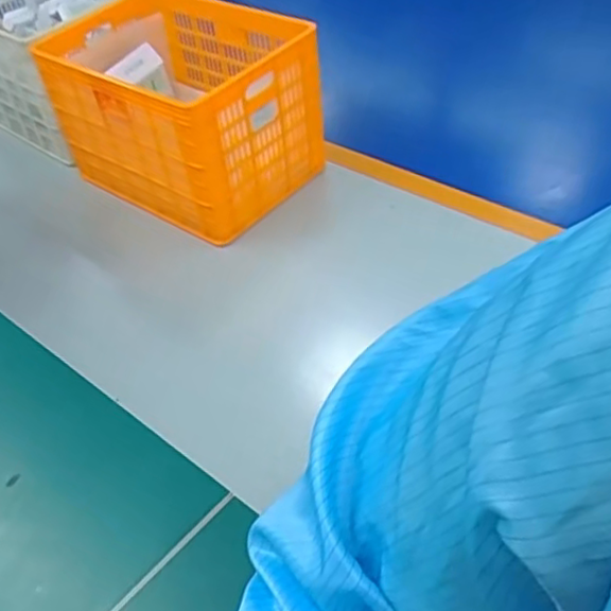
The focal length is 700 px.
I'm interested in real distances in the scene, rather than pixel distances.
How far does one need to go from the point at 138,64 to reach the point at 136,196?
1.180ft

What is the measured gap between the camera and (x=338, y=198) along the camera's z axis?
171.3cm

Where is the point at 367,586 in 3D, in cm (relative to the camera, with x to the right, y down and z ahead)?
(2.6, 12.0, 29.2)

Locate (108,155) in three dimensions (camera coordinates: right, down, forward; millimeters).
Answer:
(-499, -379, 1768)

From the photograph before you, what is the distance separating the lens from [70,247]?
1.765 m

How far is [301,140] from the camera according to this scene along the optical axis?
172.2cm

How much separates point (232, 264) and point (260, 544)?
144.4cm

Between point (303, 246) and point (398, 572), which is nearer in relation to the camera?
point (398, 572)

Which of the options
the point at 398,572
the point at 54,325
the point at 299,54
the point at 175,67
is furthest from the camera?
the point at 175,67

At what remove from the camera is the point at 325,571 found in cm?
29.7

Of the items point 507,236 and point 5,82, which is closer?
point 507,236

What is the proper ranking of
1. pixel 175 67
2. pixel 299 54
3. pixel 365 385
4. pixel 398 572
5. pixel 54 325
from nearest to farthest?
pixel 398 572
pixel 365 385
pixel 299 54
pixel 54 325
pixel 175 67

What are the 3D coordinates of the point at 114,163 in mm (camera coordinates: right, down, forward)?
(-487, -359, 1773)

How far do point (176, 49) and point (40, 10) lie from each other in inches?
19.27

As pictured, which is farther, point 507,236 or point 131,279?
point 131,279

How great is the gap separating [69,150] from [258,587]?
1753 mm

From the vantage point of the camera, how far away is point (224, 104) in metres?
1.502

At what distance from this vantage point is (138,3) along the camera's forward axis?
5.951 feet

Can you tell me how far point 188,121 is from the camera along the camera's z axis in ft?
4.828

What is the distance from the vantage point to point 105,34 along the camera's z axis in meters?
1.910

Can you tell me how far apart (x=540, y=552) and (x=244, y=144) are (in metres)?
1.482

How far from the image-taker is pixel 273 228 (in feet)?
5.702

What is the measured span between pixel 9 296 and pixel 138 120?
0.550 m
